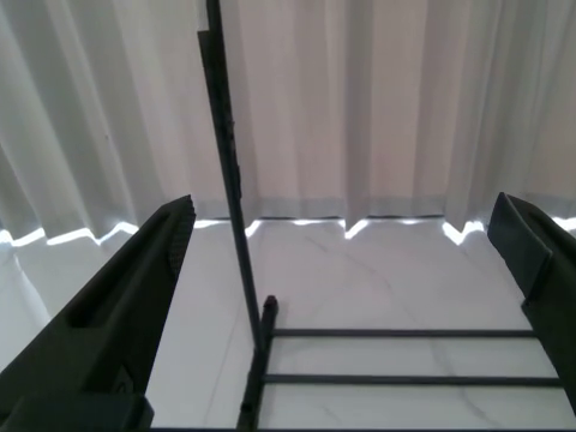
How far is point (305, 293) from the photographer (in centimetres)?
116.6

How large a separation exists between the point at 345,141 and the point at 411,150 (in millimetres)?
237

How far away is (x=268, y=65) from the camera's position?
1226 millimetres

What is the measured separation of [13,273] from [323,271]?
3.396 ft

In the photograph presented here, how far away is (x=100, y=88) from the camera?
126.6 cm

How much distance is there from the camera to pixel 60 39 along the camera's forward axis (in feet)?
3.961

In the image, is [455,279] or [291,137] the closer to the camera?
[455,279]

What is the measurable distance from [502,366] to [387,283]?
0.382m

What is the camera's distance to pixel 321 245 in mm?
1366

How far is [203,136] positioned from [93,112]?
0.359 m

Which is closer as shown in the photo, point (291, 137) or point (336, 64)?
point (336, 64)

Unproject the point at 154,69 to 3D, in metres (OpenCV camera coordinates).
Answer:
(-0.421, -0.467, 1.263)

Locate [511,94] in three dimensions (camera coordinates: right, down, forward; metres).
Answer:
(0.692, -0.376, 1.154)

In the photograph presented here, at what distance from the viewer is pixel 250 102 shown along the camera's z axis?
4.267 feet

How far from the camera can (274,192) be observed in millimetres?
1468

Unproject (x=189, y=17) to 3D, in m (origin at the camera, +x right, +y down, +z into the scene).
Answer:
(-0.287, -0.583, 1.158)

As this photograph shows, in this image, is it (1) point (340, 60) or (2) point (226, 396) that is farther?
(1) point (340, 60)

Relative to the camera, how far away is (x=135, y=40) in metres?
1.218

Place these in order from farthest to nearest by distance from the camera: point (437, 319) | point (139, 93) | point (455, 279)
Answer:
point (139, 93)
point (455, 279)
point (437, 319)

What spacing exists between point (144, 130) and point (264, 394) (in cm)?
96.7

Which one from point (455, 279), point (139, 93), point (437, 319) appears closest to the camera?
point (437, 319)

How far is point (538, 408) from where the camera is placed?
78.6cm

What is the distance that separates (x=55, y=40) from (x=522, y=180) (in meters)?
1.551
